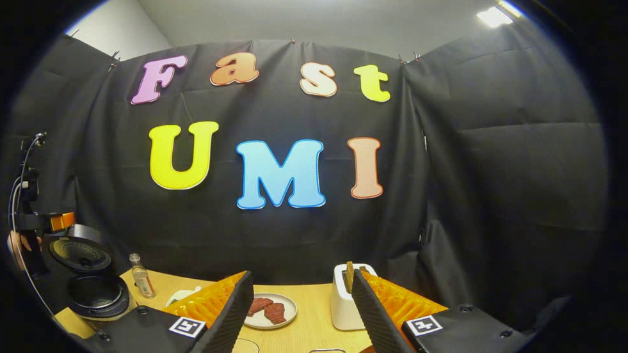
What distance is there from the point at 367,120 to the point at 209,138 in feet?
2.437

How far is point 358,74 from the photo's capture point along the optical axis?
1.007m

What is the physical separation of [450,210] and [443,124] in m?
0.462

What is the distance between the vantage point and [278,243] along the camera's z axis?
31.84 inches

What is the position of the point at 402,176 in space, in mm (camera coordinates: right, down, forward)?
(442, -3, 961)

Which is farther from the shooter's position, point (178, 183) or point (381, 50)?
point (381, 50)

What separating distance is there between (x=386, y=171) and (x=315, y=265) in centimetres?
60.7

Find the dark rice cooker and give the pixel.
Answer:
(95, 292)

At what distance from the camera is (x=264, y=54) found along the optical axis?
2.935 ft

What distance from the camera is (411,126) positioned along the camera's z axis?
3.232 feet

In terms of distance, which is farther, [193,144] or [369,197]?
[369,197]

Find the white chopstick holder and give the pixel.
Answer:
[346, 306]

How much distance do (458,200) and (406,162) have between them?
1.120 feet

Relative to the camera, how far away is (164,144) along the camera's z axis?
70.9cm

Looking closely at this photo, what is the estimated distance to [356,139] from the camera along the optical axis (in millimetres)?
942

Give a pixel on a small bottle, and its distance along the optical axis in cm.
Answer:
[141, 275], 41.2 cm

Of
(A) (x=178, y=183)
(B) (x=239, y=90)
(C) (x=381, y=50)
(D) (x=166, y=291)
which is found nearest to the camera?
(D) (x=166, y=291)

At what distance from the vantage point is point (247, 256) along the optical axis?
0.770 metres

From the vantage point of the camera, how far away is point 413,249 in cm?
89.7

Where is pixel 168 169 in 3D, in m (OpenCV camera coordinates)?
(-0.606, -0.045, 0.704)
